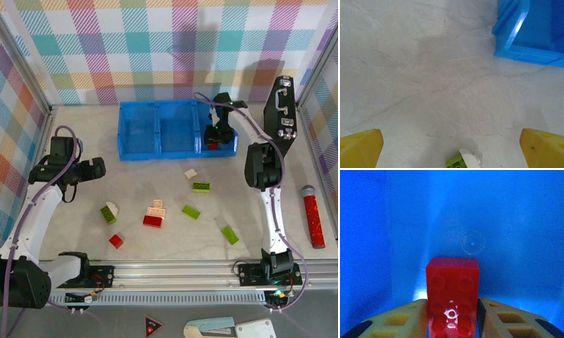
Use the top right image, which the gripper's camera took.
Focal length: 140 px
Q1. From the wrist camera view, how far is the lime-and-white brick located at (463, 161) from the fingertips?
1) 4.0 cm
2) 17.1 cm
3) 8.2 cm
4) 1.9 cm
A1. 2)

